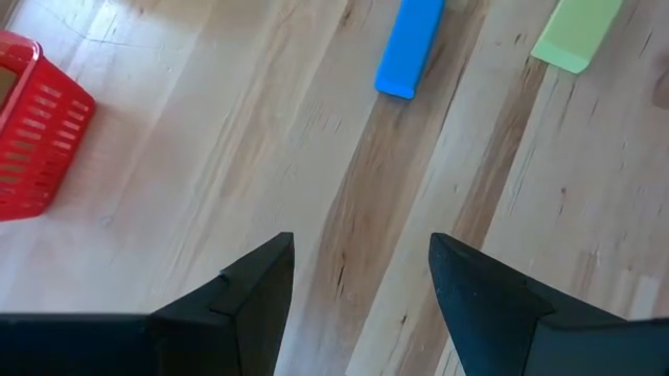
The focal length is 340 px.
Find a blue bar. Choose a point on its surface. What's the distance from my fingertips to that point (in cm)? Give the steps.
Where the fingertips would meet: pixel (368, 250), depth ≈ 11.0 cm
Blue bar: pixel (410, 47), depth ≈ 20.0 cm
Ahead = object depth - fingertip depth = 20.0 - 11.0 = 9.0 cm
Right of the fingertips ≈ 3.3 cm
Down from the fingertips ≈ -10.4 cm
Total distance = sqrt(ahead^2 + right^2 + down^2) = sqrt(9.0^2 + 3.3^2 + (-10.4)^2) = 14.1 cm
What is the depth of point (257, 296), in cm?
6.7
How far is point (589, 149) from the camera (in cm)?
19.1
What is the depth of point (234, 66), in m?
0.231
